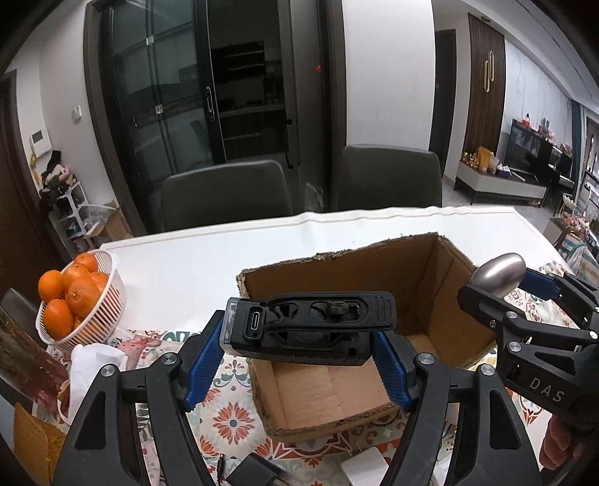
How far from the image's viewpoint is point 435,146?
249.1cm

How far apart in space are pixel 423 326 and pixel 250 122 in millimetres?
3122

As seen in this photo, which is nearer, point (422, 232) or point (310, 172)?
point (422, 232)

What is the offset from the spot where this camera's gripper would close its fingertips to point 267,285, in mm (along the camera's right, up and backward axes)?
(-28, 6, -83)

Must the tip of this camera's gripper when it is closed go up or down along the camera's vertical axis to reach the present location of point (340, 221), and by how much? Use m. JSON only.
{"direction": "up", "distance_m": 0.111}

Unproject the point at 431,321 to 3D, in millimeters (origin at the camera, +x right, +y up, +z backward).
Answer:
(190, -94, -274)

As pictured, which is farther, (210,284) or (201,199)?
(201,199)

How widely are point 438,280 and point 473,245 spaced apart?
308 millimetres

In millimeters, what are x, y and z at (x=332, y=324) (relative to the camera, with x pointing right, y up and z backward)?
(12, -25, -77)

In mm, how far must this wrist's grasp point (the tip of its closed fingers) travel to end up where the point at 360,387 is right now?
191

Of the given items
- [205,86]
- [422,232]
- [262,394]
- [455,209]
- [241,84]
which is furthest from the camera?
[241,84]

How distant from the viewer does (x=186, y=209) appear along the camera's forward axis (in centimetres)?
57.4

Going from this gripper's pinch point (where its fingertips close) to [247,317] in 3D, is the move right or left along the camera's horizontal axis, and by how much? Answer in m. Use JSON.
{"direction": "left", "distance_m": 0.022}

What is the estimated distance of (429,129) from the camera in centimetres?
114.0

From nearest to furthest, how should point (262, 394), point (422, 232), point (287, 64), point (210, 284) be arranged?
1. point (262, 394)
2. point (210, 284)
3. point (422, 232)
4. point (287, 64)

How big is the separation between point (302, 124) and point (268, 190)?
1008 millimetres

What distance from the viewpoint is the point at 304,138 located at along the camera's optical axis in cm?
137.8

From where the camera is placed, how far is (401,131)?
115.6 cm

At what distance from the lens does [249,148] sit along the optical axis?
2.899m

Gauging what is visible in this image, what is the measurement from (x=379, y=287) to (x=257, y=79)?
3207 millimetres

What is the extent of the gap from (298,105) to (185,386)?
152.1 centimetres

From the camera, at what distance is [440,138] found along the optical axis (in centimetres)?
230.7

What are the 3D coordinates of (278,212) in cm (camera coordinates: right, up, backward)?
(-4.8, 10.8, -59.2)

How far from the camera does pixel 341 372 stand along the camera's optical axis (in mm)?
261

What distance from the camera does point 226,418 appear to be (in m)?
0.224

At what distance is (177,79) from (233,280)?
1300mm

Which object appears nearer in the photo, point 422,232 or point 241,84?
point 422,232
